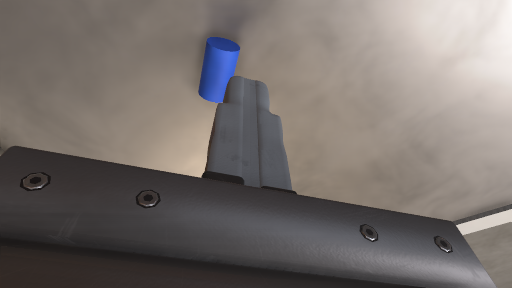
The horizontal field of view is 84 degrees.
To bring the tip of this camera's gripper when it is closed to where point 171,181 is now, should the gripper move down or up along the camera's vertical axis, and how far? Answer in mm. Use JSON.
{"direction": "down", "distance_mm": 34}

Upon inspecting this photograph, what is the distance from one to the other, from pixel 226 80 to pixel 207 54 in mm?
19

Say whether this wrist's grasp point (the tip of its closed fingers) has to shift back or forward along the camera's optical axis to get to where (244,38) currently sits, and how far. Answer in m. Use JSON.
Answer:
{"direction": "forward", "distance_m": 0.025}

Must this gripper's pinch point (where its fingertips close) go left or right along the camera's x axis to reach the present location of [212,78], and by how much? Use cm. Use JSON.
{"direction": "left", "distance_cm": 2.0}

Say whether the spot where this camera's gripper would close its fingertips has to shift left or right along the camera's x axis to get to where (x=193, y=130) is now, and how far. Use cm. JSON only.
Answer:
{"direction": "left", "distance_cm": 4.2}

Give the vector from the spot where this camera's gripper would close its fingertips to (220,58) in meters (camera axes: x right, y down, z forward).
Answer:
(-0.014, -0.023, 0.012)

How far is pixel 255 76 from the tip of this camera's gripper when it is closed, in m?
0.046

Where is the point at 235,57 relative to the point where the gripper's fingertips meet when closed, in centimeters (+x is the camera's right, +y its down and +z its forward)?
(-0.6, -2.5, 1.6)

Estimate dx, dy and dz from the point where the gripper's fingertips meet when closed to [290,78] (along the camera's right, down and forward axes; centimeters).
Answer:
(2.9, -1.8, 4.2)

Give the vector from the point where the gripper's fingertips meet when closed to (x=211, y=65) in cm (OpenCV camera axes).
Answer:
(-2.0, -2.0, 1.6)

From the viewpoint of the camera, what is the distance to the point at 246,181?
0.088 m

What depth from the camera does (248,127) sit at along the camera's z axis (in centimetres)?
11.1

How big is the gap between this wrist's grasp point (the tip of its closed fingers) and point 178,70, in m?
0.062

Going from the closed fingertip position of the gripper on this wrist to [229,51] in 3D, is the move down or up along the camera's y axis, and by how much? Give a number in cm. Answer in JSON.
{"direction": "up", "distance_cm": 2.6}

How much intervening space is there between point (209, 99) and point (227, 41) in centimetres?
3.7

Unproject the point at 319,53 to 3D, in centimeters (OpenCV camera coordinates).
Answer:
(4.0, -5.8, 18.2)

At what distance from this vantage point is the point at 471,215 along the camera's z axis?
29.2cm

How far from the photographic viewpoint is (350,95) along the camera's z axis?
0.202 meters

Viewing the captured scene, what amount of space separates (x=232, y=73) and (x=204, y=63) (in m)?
0.017

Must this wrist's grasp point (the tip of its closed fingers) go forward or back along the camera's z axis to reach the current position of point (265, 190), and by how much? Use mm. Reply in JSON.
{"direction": "back", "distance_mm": 81}
